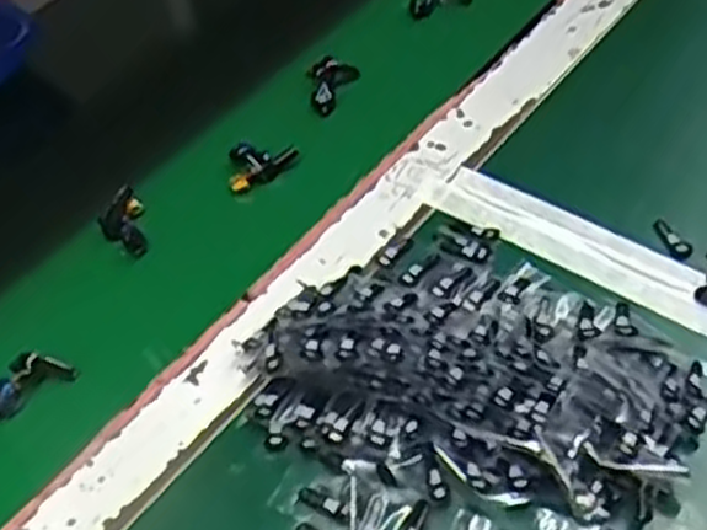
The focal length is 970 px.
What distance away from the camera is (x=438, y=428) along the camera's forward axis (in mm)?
414

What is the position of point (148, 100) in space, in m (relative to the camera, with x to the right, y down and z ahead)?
(-0.240, -0.193, 1.151)

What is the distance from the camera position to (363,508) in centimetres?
39.8

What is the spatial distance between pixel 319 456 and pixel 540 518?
9.9cm

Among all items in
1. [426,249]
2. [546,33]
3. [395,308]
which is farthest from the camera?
[546,33]

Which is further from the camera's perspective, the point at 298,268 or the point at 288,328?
the point at 298,268

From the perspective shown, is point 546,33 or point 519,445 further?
point 546,33

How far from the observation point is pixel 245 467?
429 millimetres

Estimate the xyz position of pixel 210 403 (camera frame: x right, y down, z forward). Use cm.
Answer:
(-6.7, 6.5, 45.5)

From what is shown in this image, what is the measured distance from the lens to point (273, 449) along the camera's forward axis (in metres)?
0.433

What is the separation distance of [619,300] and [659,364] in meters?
0.049

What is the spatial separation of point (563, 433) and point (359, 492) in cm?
8.8

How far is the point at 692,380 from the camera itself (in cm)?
42.8

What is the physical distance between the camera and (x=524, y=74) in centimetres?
58.5

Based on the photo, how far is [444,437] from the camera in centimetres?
41.3

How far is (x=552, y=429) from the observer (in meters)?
0.385

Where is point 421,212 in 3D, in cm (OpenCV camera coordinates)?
(3.6, -2.8, 52.4)

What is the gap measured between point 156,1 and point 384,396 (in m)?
1.076

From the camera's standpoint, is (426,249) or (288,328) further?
(426,249)

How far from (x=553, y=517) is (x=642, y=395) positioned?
6.4 centimetres

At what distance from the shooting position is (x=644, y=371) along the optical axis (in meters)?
0.420

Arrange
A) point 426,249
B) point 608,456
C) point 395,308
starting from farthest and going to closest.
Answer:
point 426,249 → point 395,308 → point 608,456

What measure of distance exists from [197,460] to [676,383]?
21.5 cm
